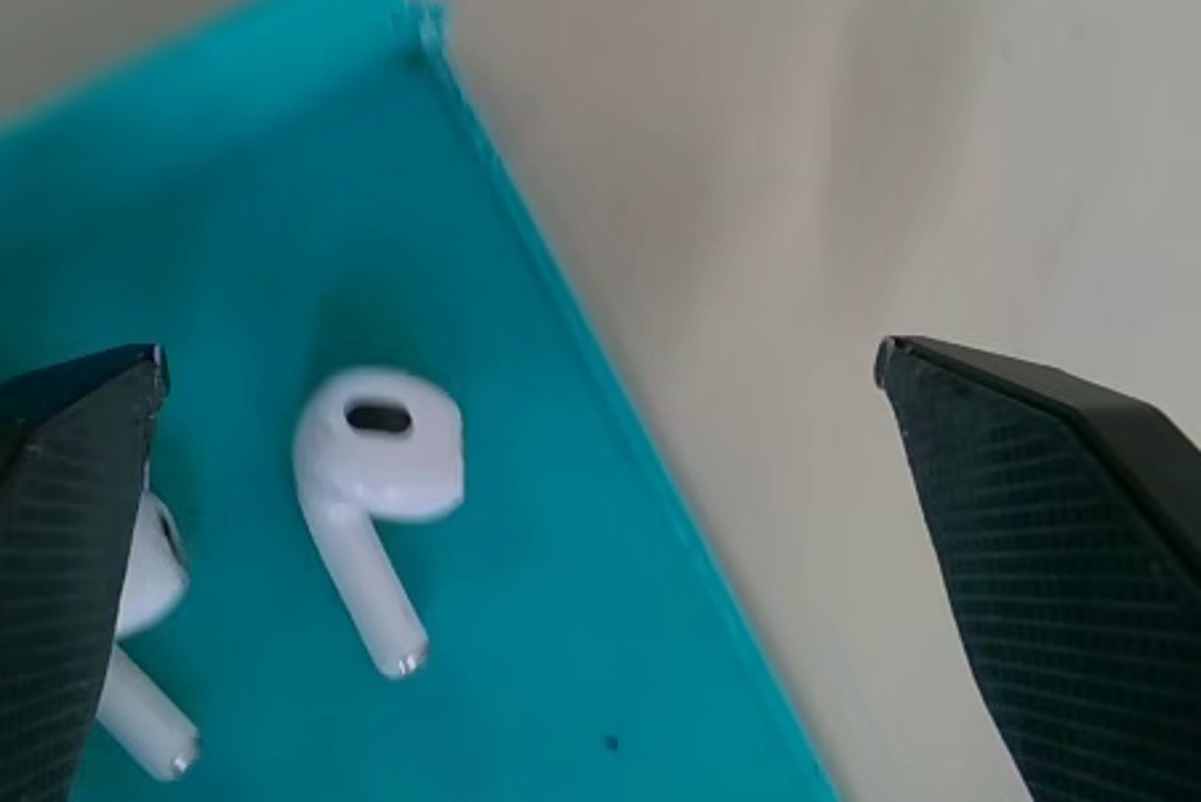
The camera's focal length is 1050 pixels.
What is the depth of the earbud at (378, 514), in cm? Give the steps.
Actual size ≈ 3.6 cm
Edges: (378, 371), (378, 670)
Size in the image = 670 - 371 = 299 px
Depth = focal length × actual size / size in the image = 1050 × 3.6 / 299 = 12.6 cm
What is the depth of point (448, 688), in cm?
12.8
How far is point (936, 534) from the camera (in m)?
0.093
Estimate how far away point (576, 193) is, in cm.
13.0
